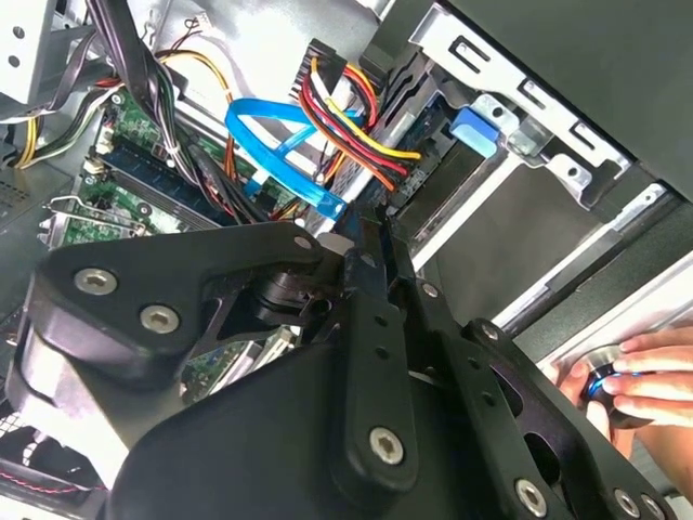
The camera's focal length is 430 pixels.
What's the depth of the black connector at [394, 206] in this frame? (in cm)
16.3 cm
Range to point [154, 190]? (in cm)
29.1 cm
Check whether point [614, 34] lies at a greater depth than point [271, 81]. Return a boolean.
false
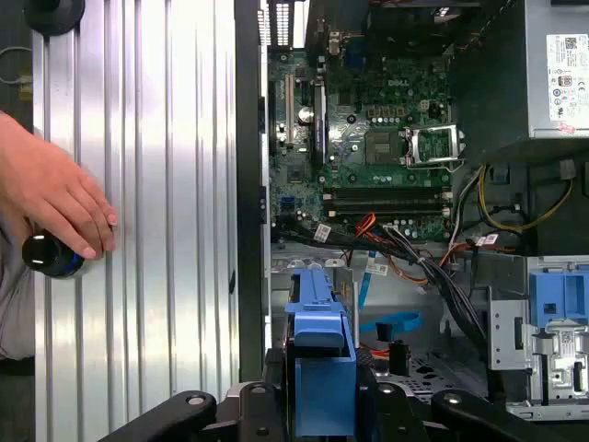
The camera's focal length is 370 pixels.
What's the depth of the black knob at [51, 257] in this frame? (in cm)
41.4 cm
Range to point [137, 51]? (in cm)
47.4 cm
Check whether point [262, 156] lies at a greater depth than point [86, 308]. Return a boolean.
false
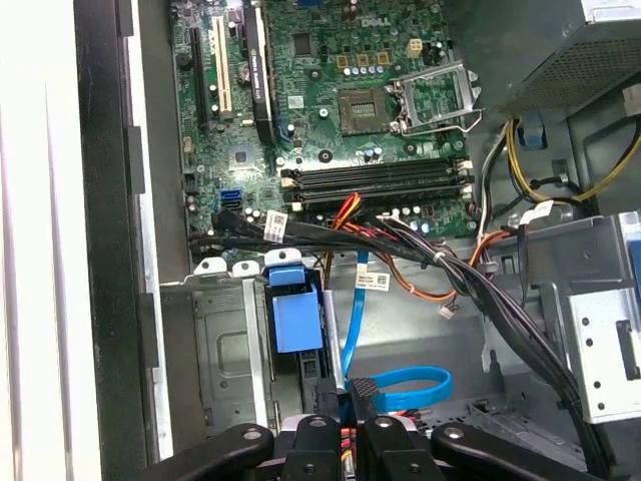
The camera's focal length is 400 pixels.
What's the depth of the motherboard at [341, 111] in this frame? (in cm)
34.4 cm
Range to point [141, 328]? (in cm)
16.7 cm
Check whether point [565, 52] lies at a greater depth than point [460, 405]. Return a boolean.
false
